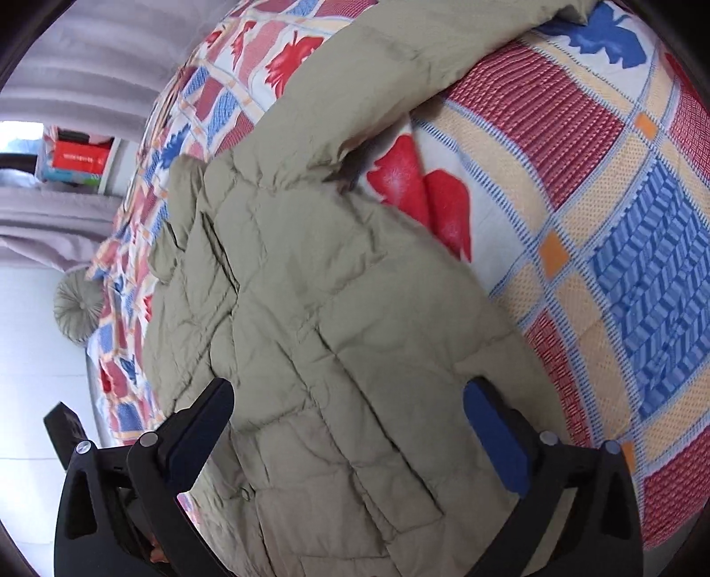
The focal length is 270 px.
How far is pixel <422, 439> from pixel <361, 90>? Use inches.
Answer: ~8.3 inches
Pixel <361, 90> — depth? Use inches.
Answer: ~5.4 inches
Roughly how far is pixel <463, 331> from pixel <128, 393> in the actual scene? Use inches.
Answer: ~38.8 inches
